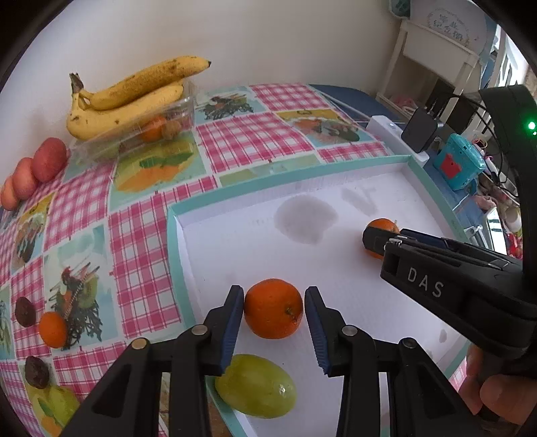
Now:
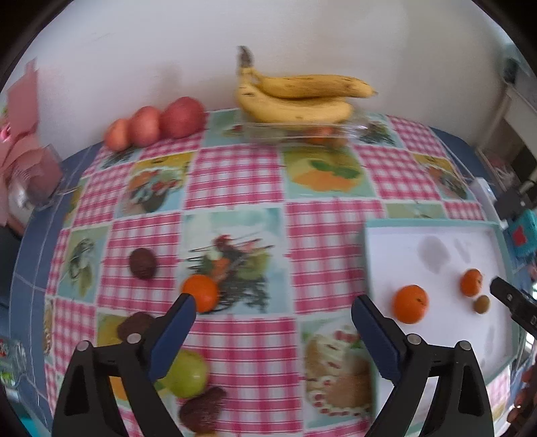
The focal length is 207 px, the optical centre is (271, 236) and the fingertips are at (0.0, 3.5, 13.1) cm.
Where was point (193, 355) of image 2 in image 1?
[64, 391]
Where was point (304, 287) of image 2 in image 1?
[130, 305]
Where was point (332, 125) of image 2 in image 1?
[159, 115]
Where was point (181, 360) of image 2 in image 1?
[55, 397]
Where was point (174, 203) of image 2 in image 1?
[38, 247]
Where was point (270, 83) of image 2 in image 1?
[96, 99]
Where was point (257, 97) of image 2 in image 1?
[82, 118]
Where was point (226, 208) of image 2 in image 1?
[67, 240]
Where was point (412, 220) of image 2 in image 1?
[253, 180]
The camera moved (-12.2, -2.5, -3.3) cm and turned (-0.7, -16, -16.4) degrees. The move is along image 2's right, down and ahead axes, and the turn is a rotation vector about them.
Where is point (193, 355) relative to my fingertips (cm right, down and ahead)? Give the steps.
Same point in image 1: (64, 391)
Lens distortion: too large to triangulate
Depth ≈ 14.9 cm
Right of the camera ≈ -6.8 cm
Down from the camera ≈ 10.3 cm
Offset = (right, down, depth) − fingertips = (-6.8, 10.3, 14.9) − (0.0, 3.5, 13.1) = (-6.8, 6.8, 1.8) cm
Between the fingers? no
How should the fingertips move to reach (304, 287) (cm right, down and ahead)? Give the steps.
Same point in image 1: (130, 305)
Lens distortion: too large to triangulate
Depth ≈ 19.9 cm
Right of the camera ≈ 3.2 cm
Down from the camera ≈ 5.1 cm
Offset = (right, down, depth) − fingertips = (3.2, 5.1, 19.9) − (0.0, 3.5, 13.1) = (3.2, 1.6, 6.8) cm
Between the fingers? no
